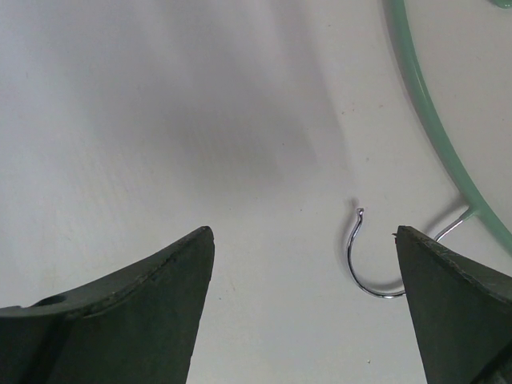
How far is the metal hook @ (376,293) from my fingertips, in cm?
About 8 cm.
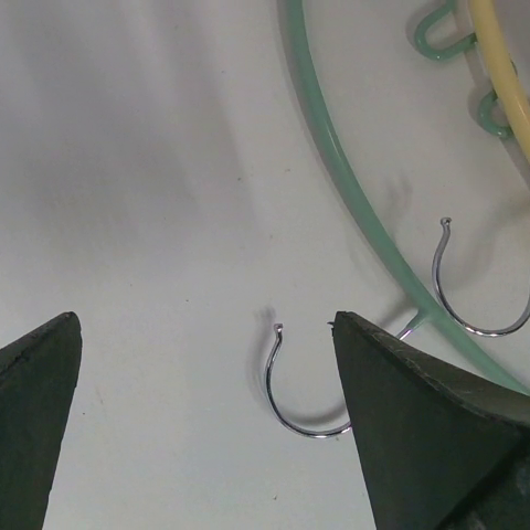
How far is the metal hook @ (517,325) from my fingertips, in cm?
About 16 cm.
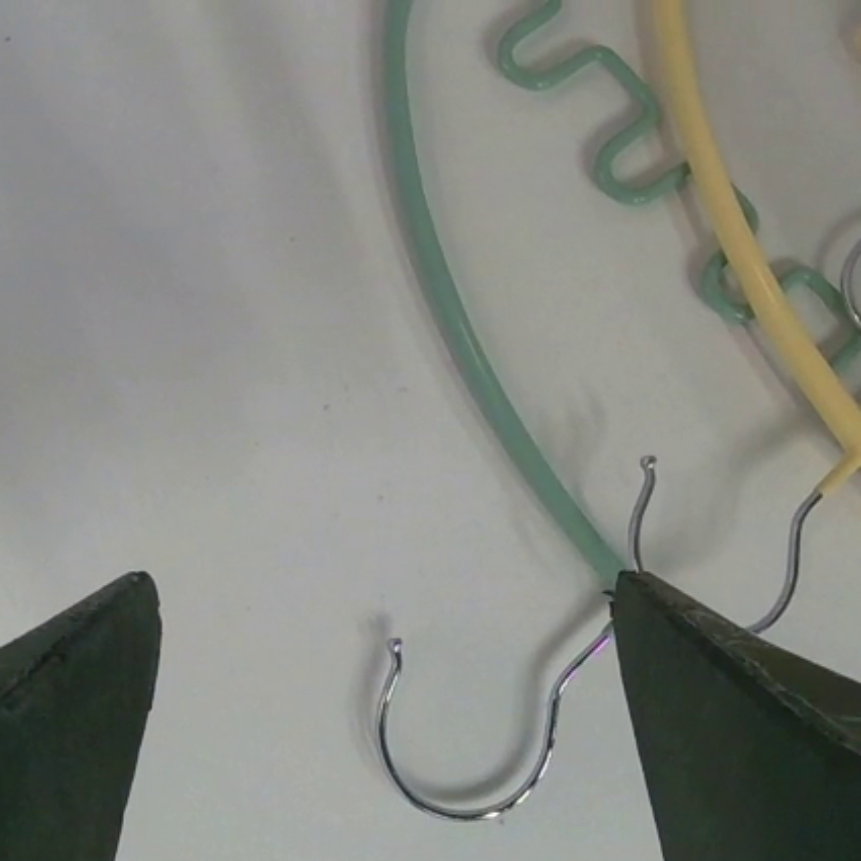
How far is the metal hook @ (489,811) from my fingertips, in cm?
About 12 cm.
